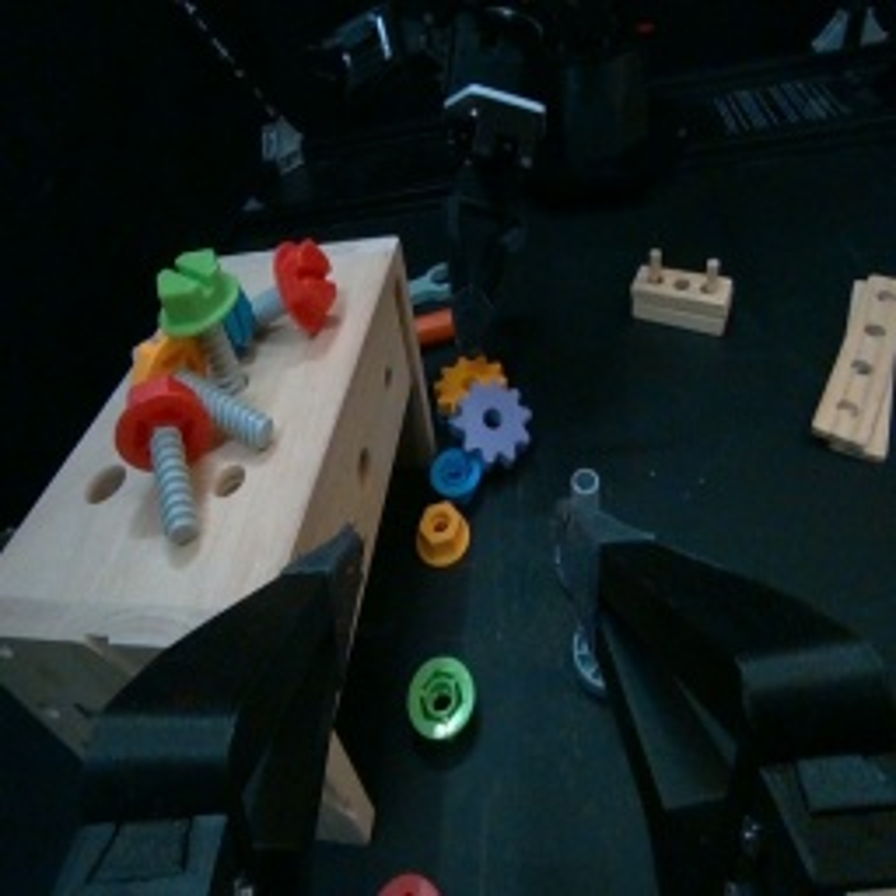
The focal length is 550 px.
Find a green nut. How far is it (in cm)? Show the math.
Pixel: (439, 705)
Endpoints: (407, 698), (474, 698)
Size in pixels = 474 - 407 = 67 px
Physical size: about 3.4 cm
Depth = focal length * physical size / size in pixels = 550 * 3.4 / 67 = 27.9 cm
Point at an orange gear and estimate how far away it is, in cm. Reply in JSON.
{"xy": [456, 376], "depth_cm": 41.6}
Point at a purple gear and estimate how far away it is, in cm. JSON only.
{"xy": [488, 425], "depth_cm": 39.7}
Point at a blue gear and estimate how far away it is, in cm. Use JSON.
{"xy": [456, 467], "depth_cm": 37.4}
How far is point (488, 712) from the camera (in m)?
0.281
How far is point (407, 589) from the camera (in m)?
0.334
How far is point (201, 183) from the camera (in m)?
0.656
